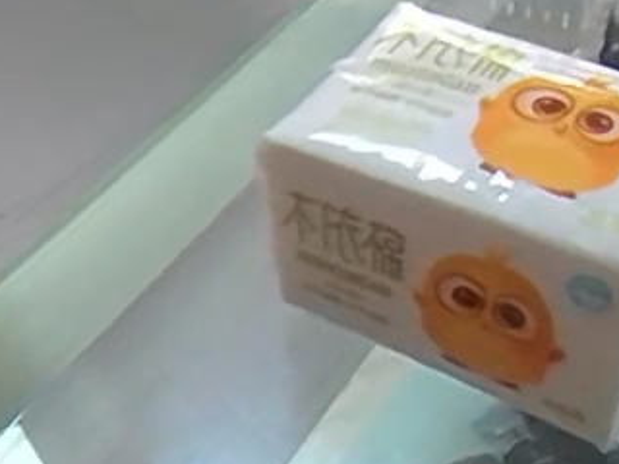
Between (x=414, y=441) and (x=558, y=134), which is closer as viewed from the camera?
(x=558, y=134)

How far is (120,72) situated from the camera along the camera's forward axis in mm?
2361

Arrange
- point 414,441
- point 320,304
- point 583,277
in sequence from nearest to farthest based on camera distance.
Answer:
point 583,277 < point 320,304 < point 414,441

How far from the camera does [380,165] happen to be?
0.29 meters

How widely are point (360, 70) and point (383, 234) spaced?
53mm

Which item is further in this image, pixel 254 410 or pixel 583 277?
pixel 254 410

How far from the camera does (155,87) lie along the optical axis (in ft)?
7.71

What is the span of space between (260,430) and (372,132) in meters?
0.50

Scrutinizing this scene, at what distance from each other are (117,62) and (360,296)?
2.12 meters

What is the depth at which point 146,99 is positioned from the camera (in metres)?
2.36

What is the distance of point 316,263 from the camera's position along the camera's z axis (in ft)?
1.06

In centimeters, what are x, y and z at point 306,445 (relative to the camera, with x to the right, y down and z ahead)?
(-0.2, 14.9, 74.9)

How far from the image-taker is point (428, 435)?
70.5cm

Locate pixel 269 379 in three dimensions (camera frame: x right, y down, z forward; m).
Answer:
(-0.028, 0.105, 0.764)

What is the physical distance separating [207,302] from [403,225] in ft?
1.63

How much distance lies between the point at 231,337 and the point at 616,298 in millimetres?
528

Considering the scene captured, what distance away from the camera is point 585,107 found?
0.31 meters

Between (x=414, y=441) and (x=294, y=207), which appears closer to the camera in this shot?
(x=294, y=207)

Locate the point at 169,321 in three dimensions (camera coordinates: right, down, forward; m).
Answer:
(-0.102, 0.066, 0.800)

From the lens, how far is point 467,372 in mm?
317

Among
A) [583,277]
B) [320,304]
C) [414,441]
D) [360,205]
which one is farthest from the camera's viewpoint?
[414,441]

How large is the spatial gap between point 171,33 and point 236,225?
1.62 meters

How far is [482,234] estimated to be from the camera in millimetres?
278
